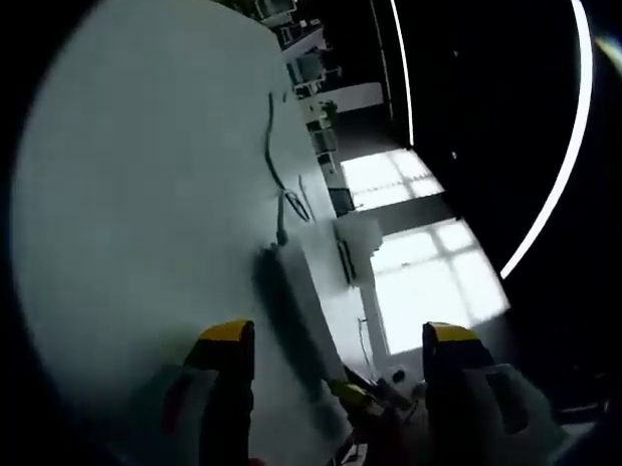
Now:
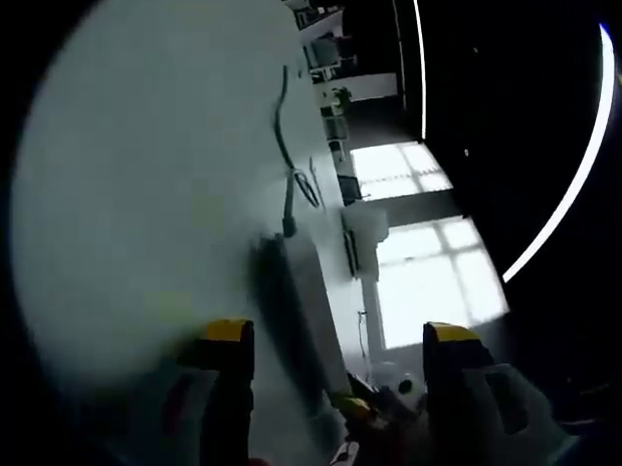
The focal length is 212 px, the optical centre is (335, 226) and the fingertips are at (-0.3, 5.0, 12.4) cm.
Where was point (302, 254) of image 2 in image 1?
[294, 260]
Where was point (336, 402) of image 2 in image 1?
[335, 389]
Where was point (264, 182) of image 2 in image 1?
[258, 199]
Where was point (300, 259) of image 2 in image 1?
[293, 264]
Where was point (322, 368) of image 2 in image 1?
[321, 365]
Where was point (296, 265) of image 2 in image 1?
[290, 270]
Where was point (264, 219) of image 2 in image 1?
[261, 232]
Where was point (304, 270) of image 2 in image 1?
[297, 274]
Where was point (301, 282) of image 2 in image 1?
[295, 285]
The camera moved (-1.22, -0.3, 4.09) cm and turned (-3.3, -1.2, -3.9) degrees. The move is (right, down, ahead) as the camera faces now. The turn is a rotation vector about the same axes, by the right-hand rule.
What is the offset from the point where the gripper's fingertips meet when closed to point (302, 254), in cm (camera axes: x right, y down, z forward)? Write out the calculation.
Same point in image 1: (294, 260)
Lens distortion: small
Corrected for the turn = (294, 260) rotated by (3.3, 1.2, 3.9) degrees = (297, 245)
Shift in y = 245 − 254 = -9 px, too small to triangulate
Depth ≈ 15.4 cm
Right of the camera = (x − centre x) × depth ÷ focal length = (302 − 335) × 15.4 ÷ 212 = -2.4 cm
Down from the camera = (y − centre y) × depth ÷ focal length = (254 − 226) × 15.4 ÷ 212 = 2.0 cm
From the fingertips = (right, down, depth) − fingertips = (-2.4, 2.0, 15.4) − (-0.3, 5.0, 12.4) = (-2.1, -3.0, 3.0) cm
Would the fingertips close on that exact spot? no
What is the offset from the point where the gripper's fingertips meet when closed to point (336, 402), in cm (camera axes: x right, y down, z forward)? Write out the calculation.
Same point in image 1: (335, 389)
Lens distortion: too large to triangulate
Depth ≈ 17.3 cm
Right of the camera ≈ 0.1 cm
Down from the camera ≈ 19.3 cm
From the fingertips = (right, down, depth) − fingertips = (0.1, 19.3, 17.3) − (-0.3, 5.0, 12.4) = (0.4, 14.3, 4.9) cm
Would the fingertips close on that exact spot? no
